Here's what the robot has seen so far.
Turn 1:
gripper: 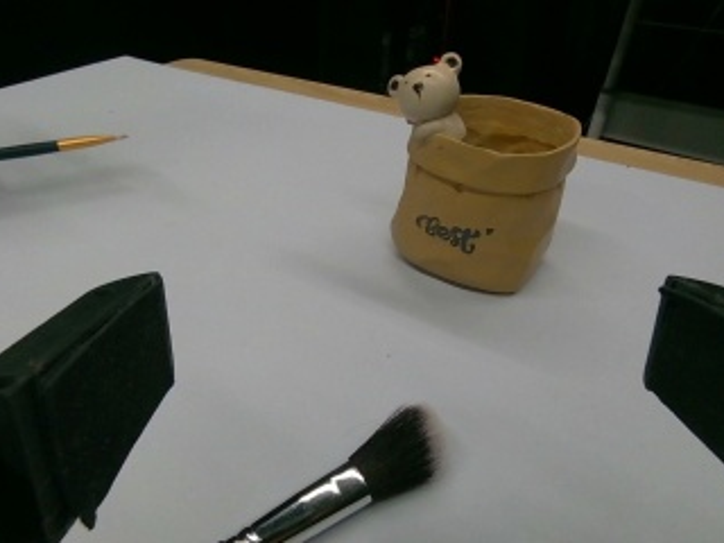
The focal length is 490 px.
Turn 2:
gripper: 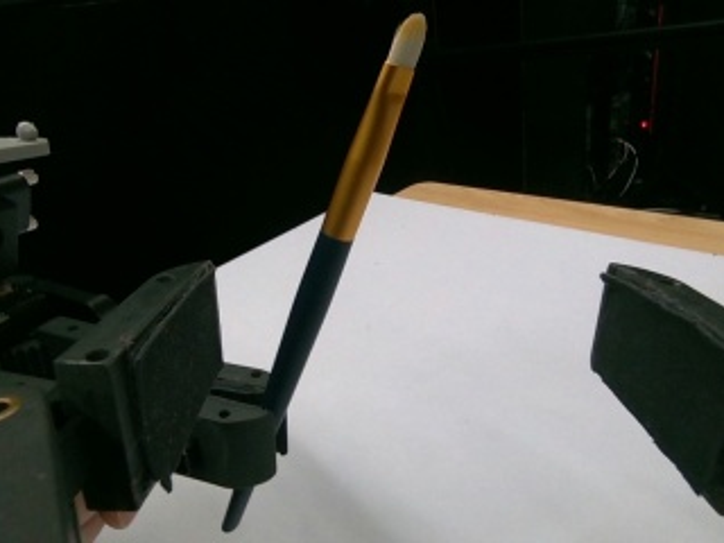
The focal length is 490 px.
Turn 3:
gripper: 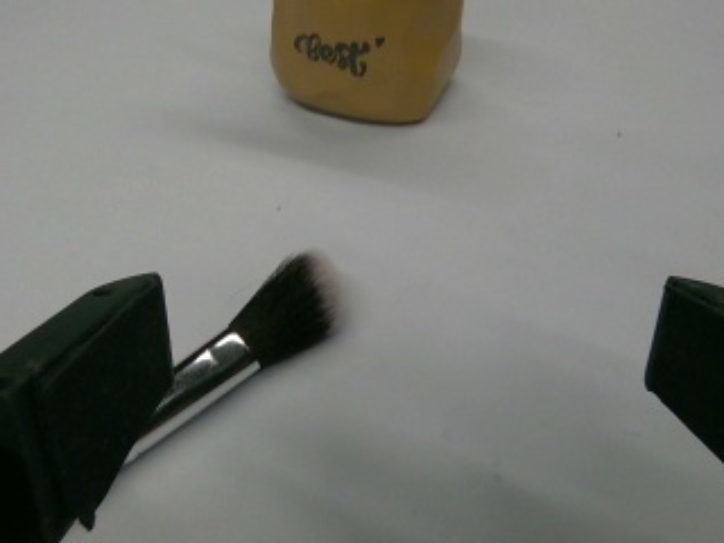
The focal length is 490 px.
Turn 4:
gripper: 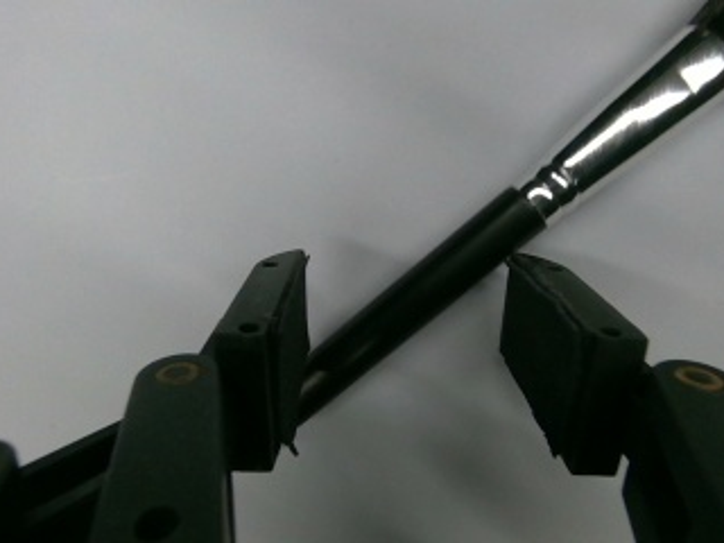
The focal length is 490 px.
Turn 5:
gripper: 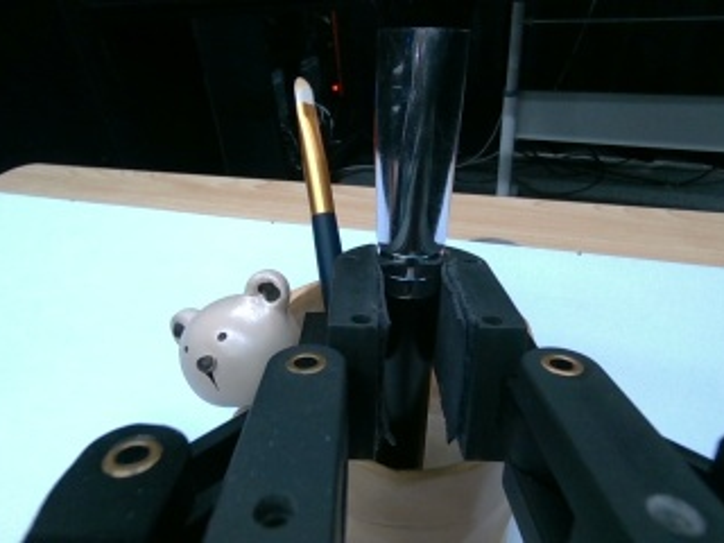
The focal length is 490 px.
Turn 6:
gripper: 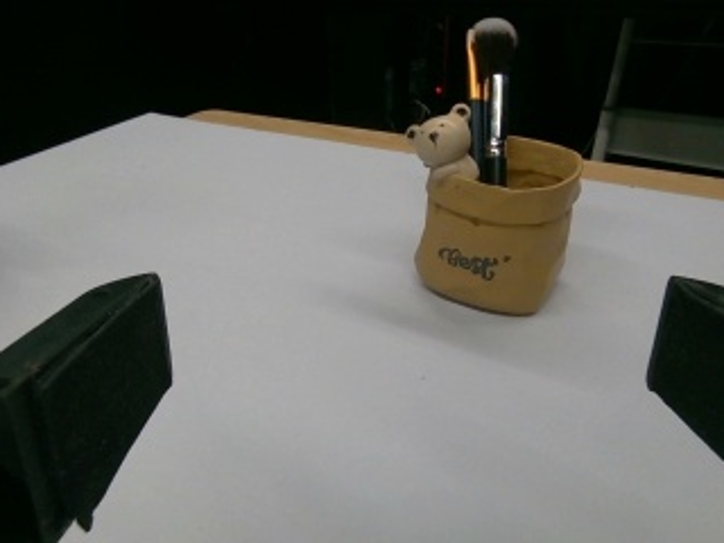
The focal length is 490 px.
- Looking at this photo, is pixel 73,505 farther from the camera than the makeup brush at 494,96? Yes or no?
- no
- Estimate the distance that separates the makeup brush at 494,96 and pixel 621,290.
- 13.2 cm
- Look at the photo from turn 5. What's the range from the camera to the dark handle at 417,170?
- 8.9 cm
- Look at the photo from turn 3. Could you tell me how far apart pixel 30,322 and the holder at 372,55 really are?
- 15.0 cm
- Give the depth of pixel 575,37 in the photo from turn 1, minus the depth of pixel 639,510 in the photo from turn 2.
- 129.7 cm
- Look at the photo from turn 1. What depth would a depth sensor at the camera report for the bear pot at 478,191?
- 21.5 cm
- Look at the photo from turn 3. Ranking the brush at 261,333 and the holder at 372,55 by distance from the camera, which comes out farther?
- the holder
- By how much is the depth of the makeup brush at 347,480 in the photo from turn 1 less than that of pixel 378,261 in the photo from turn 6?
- 16.9 cm
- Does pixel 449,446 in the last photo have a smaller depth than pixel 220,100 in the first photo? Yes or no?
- yes
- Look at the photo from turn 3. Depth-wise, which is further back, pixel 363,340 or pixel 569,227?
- pixel 569,227
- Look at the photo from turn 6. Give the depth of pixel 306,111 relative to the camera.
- 160.2 cm
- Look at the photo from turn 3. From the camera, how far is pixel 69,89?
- 24.7 cm
